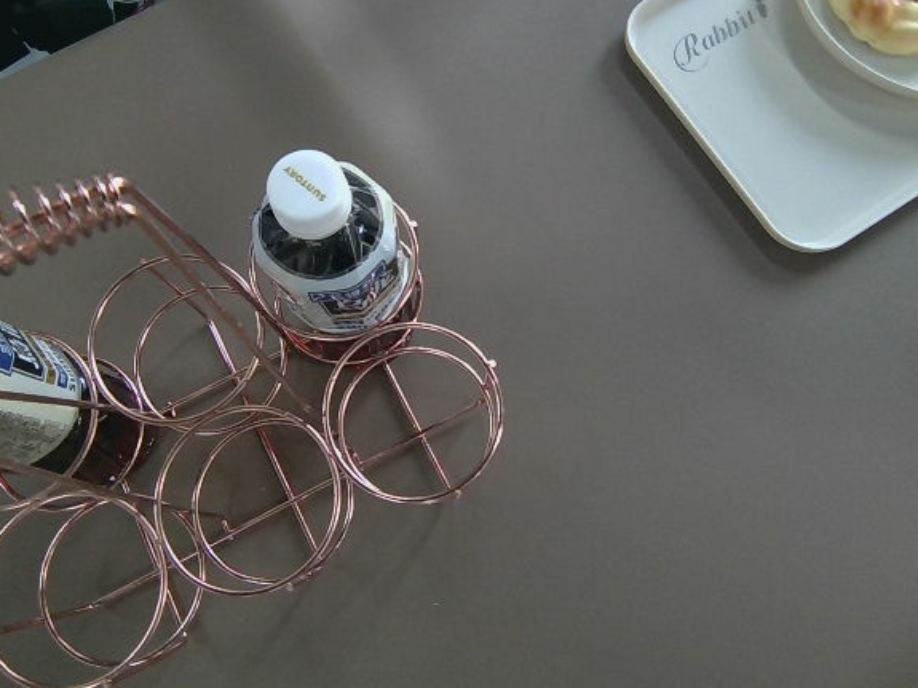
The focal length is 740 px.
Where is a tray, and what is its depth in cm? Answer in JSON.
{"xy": [819, 149], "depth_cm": 51.3}
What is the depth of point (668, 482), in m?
0.46
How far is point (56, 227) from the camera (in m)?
0.16
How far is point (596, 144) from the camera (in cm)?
51.7
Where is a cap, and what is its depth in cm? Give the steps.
Position in the image: (308, 189)
Edge pixels: (308, 150), (308, 238)
Size in pixels = 238 − 150 = 88 px
Physical size ≈ 3.3 cm
Depth = focal length × physical size / size in pixels = 740 × 3.3 / 88 = 27.8 cm
